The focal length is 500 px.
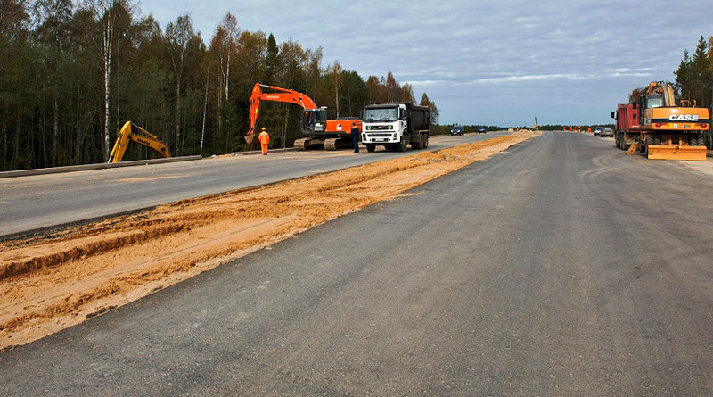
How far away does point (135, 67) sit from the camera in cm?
4453

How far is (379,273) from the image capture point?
510 cm

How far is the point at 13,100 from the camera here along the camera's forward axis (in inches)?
1180

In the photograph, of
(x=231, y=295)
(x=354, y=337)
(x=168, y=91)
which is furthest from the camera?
(x=168, y=91)

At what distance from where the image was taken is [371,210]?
899cm

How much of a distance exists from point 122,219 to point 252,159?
18045mm

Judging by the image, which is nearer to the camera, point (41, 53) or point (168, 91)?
point (41, 53)

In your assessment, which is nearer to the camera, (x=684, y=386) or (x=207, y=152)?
(x=684, y=386)

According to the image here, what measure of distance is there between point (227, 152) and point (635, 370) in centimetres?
5064

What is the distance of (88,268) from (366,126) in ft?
77.9

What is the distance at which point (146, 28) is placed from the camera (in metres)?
44.5

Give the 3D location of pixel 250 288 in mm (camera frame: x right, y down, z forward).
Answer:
(-965, 822, 4613)

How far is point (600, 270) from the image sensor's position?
17.1 feet

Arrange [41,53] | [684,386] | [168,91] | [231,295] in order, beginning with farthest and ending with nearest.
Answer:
[168,91] > [41,53] > [231,295] > [684,386]

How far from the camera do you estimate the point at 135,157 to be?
1721 inches

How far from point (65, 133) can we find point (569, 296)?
44896mm

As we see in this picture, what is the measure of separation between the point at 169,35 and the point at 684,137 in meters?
44.9

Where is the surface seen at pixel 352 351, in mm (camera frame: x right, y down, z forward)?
(-26, 1009, 3322)

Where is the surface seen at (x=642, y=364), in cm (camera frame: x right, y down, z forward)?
(179, 104, 316)

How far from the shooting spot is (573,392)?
285 cm

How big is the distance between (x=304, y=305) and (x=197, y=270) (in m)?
1.59

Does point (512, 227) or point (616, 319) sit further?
point (512, 227)

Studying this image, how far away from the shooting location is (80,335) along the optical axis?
358 centimetres
